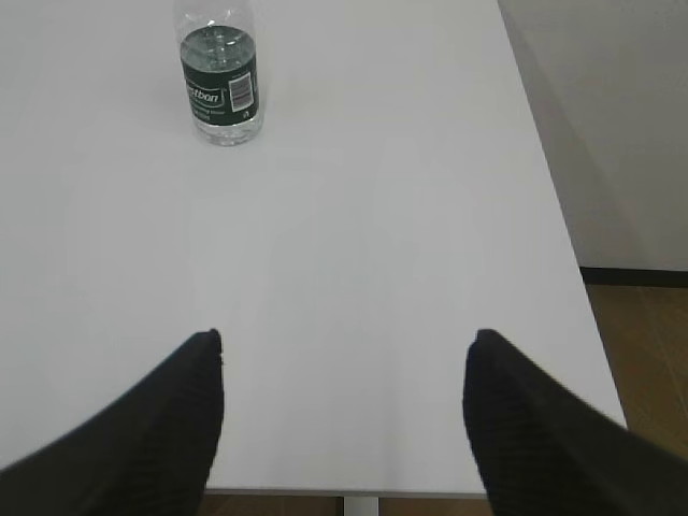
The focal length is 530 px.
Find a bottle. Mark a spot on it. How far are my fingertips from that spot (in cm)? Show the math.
Where the fingertips would meet: pixel (341, 349), depth ≈ 12.1 cm
Bottle: pixel (219, 76), depth ≈ 40.7 cm
Forward = object depth - fingertip depth = 40.7 - 12.1 = 28.6 cm
Right of the fingertips ≈ -9.6 cm
Down from the fingertips ≈ -15.0 cm
Distance = √(forward² + right² + down²) = √(28.6² + (-9.6)² + (-15.0)²) = 33.7 cm
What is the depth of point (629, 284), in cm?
130.3
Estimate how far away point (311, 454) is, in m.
0.317
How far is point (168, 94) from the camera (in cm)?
50.4
